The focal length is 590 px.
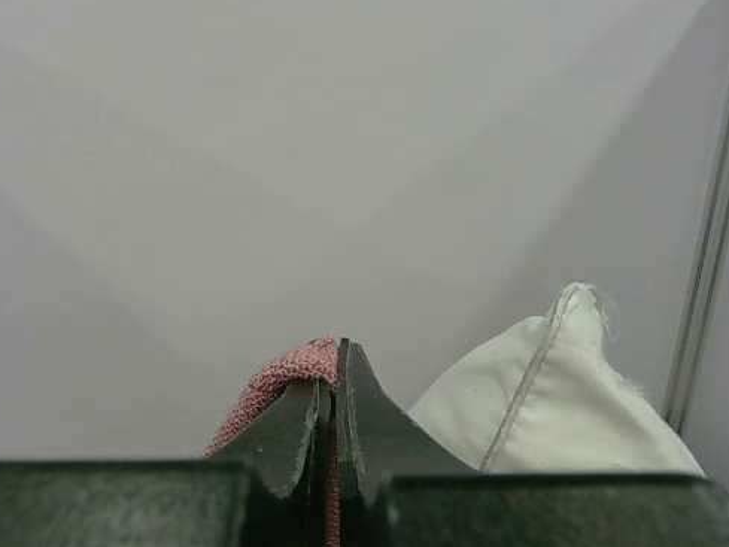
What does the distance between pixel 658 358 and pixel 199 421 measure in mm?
730

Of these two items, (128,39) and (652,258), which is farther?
(652,258)

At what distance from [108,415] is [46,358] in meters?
0.107

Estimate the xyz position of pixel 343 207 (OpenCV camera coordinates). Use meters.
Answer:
(-0.027, -0.081, 0.730)

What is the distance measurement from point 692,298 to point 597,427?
2.852 ft

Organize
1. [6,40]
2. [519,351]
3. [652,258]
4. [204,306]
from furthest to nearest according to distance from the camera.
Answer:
1. [652,258]
2. [204,306]
3. [6,40]
4. [519,351]

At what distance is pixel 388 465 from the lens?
3.01 inches

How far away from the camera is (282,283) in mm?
741

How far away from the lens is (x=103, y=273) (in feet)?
2.206

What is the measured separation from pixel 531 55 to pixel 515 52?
2.3 cm

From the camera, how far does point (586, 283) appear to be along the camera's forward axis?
2.869 ft

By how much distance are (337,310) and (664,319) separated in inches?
21.12

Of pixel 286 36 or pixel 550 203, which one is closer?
pixel 286 36

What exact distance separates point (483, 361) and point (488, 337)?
678mm

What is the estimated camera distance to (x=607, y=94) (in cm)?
77.6

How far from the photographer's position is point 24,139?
59.9 cm

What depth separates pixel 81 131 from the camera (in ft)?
2.010

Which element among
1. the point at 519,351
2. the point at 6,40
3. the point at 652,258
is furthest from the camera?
the point at 652,258

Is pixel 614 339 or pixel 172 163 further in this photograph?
pixel 614 339

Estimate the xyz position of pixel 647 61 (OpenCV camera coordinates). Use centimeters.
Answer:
(37.0, -27.7, 77.6)

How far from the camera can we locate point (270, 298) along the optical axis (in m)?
0.744

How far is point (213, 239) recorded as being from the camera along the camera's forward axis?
2.283 feet

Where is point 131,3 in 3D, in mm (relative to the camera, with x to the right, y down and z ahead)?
(-237, -275, 585)
